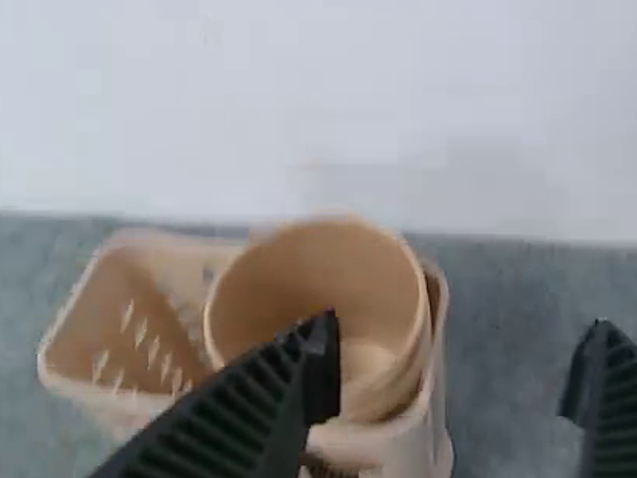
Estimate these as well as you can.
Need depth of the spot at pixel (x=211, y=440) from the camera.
Estimated at 10 cm.
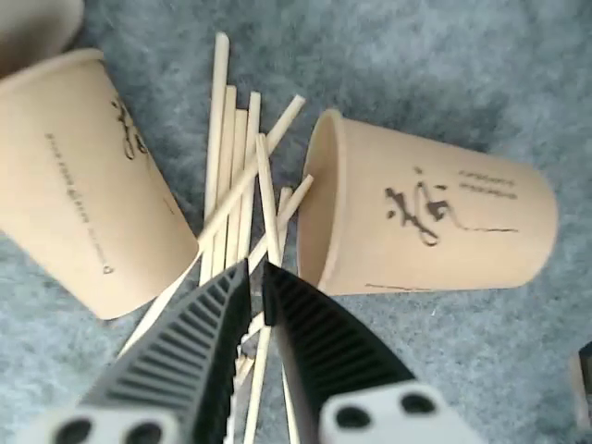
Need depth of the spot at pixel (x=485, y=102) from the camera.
Estimated at 19 cm.
